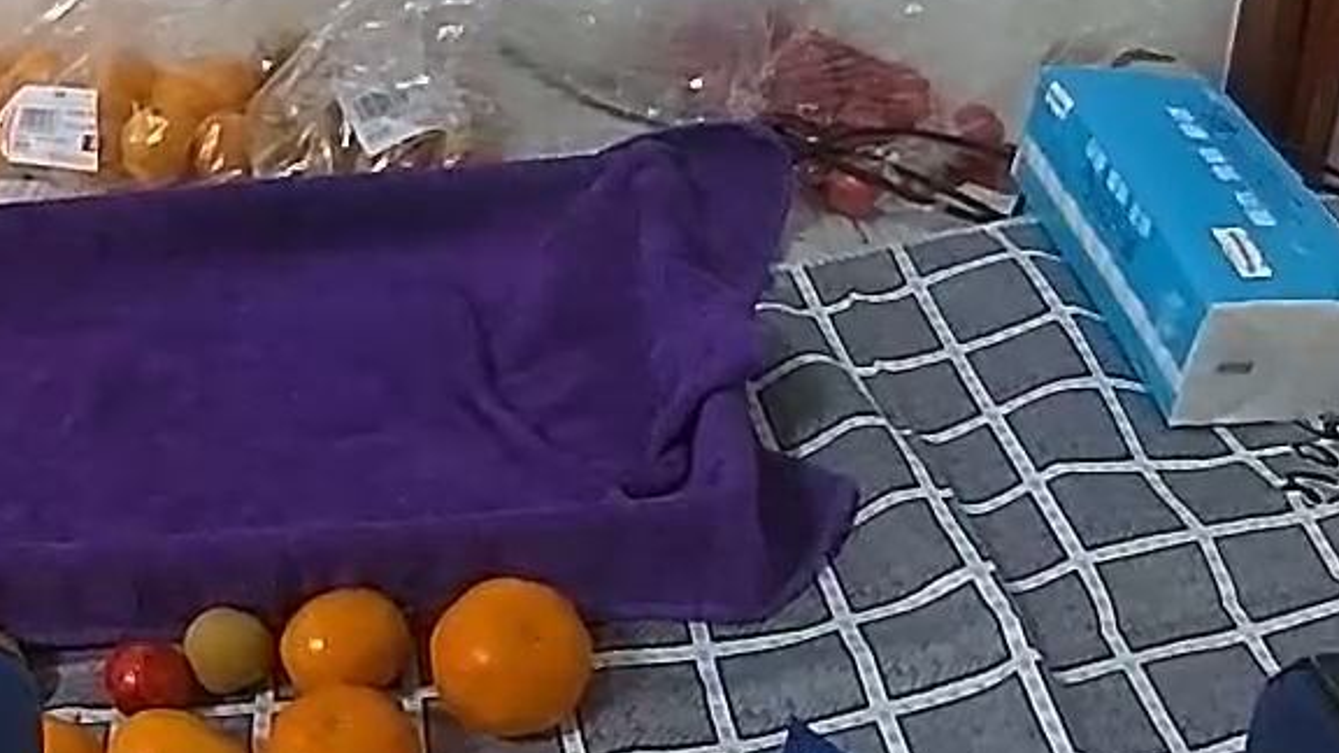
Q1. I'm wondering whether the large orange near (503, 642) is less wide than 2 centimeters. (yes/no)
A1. No

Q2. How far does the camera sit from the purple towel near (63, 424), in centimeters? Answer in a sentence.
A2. The purple towel near (63, 424) is at a depth of 48.1 centimeters.

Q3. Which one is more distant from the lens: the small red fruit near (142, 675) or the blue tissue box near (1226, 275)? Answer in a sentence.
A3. Of the small red fruit near (142, 675) and the blue tissue box near (1226, 275), the one sitting further away is the blue tissue box.

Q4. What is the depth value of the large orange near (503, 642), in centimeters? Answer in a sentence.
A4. The large orange near (503, 642) sits 36.7 centimeters from the camera.

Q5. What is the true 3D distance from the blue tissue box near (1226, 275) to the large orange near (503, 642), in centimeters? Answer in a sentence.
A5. The distance from the blue tissue box near (1226, 275) to the large orange near (503, 642) is 26.7 centimeters.

